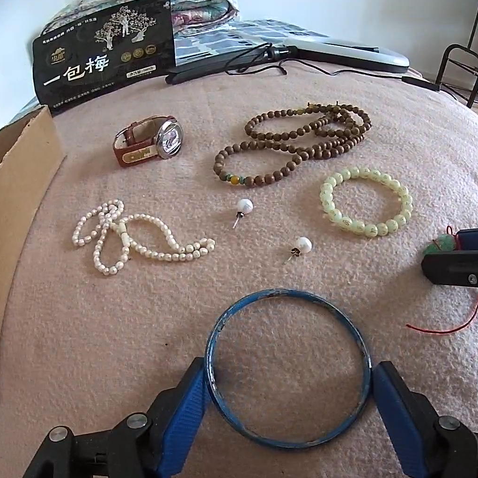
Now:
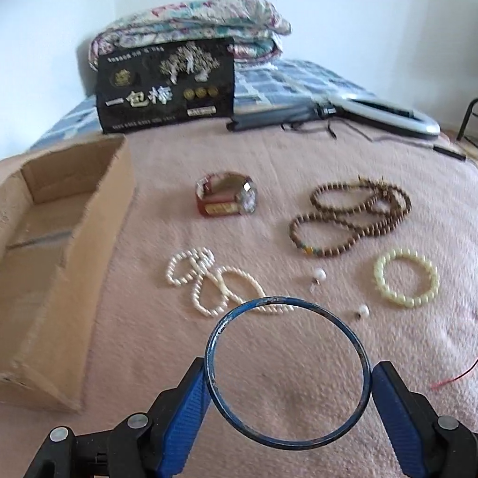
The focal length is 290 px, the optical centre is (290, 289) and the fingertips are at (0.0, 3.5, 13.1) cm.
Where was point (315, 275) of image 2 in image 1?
[239, 207]
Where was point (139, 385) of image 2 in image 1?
[39, 366]
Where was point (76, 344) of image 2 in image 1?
out of view
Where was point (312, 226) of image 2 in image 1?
[244, 156]
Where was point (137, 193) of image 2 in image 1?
[65, 161]
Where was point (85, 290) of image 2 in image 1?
out of view
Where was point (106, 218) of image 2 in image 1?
[14, 189]
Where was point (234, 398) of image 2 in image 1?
[132, 376]
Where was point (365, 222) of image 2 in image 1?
[310, 144]
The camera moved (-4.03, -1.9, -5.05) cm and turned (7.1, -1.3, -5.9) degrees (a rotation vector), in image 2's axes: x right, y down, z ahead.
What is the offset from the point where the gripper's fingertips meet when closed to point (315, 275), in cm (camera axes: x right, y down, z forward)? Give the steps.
Same point in image 1: (239, 207)
Lens distortion: small
With the camera's turn undone = (239, 207) rotated by (-7.1, 1.3, 5.9) degrees = (254, 241)
Disparity in x = 254 - 315 = -61 px
Pixels from centre = 254 - 290 = -36 px
Depth = (focal length * move right - pixels from centre * move ahead) / disparity = (290 * (-4.03) - (-36) * (-5.05)) / (-61) = (-1168.7 - 181.8) / (-61) = -1350.5 / (-61) = 22.1 cm
Right of the camera = (x - centre x) * depth / focal length = (315 - 290) * 22.1 / 290 = 1.9 cm
Down from the camera = (y - centre y) * depth / focal length = (275 - 289) * 22.1 / 290 = -1.1 cm
From the fingertips = (right, down, depth) - fingertips = (1.9, -1.1, 22.1) - (0.0, 3.5, 13.1) = (1.9, -4.6, 9.0) cm
Between the fingers? no
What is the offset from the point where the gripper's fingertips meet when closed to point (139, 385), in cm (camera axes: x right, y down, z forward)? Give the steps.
Same point in image 1: (39, 366)
Lens distortion: too large to triangulate
Depth ≈ 15.2 cm
Right of the camera ≈ -9.2 cm
Down from the camera ≈ 5.9 cm
From the fingertips = (right, down, depth) - fingertips = (-9.2, 5.9, 15.2) - (0.0, 3.5, 13.1) = (-9.2, 2.4, 2.1) cm
Between the fingers? no
